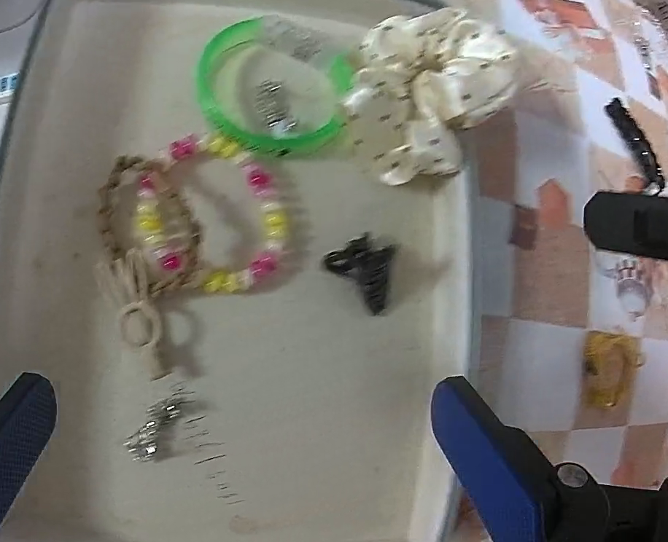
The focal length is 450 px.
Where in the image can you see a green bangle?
[230,116]

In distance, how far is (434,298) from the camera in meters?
0.223

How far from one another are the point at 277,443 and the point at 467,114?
0.170 metres

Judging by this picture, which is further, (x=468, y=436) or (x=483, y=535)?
(x=483, y=535)

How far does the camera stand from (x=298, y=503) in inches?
7.61

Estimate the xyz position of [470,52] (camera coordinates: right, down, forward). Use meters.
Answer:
(0.070, -0.102, 0.192)

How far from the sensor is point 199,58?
0.204 meters

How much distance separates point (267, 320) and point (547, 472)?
143 millimetres

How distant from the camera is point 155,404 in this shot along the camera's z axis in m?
0.179

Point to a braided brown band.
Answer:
(120,189)

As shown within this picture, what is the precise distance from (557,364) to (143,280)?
23.3 cm

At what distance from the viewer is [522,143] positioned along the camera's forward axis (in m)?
0.256

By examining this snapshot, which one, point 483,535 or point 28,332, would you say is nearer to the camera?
point 28,332

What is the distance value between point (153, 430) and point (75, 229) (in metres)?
0.098

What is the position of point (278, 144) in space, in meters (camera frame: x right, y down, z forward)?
(-0.024, -0.057, 0.195)

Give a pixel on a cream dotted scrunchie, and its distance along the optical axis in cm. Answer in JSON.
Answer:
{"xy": [434, 94], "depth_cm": 19.1}

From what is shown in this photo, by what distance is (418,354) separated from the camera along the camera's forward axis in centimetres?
21.8

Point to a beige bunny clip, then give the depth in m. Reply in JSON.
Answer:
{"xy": [142, 320], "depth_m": 0.176}

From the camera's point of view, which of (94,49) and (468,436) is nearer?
(468,436)

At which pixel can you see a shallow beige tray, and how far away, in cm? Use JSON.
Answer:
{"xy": [33, 57], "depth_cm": 15.3}

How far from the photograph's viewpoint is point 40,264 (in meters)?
0.172

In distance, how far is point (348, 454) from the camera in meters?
0.202
